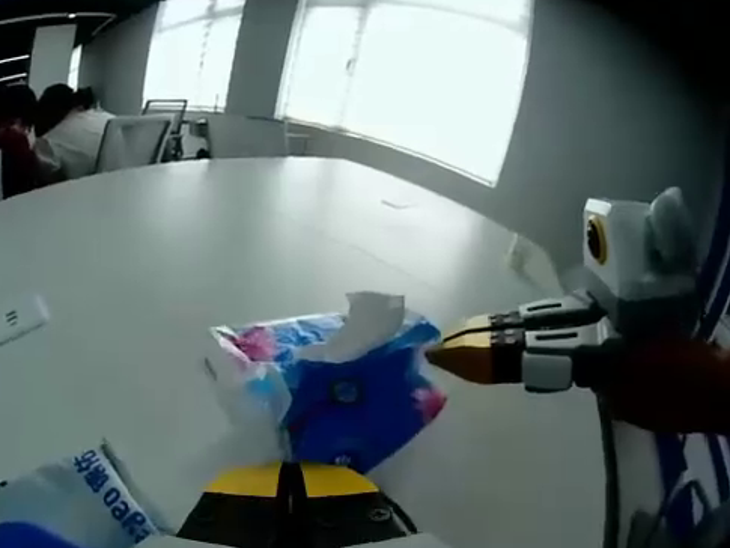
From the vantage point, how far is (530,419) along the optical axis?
0.854ft

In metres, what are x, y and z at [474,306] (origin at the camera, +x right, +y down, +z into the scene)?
(0.153, 0.041, 0.421)

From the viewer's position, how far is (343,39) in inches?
72.50

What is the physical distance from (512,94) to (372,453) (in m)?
1.981

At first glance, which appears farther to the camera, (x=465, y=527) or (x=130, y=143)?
(x=130, y=143)

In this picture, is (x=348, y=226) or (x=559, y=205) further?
(x=559, y=205)

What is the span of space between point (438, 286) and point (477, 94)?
5.570 feet

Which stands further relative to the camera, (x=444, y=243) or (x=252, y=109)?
(x=252, y=109)

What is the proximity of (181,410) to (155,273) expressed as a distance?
0.625 ft

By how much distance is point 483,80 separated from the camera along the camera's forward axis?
1542 millimetres

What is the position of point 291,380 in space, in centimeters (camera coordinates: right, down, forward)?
(-2.8, 4.1, 11.7)

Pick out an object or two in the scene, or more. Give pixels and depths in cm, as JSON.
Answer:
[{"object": "tissue pack", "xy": [340, 389], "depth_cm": 12.4}]

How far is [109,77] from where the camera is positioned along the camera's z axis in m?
2.619

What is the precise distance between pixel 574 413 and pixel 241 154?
160.8cm

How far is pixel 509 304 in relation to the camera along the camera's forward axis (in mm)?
464

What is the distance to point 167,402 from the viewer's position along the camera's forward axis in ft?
0.587

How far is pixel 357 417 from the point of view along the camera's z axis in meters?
0.124

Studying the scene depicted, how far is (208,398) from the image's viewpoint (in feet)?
0.637
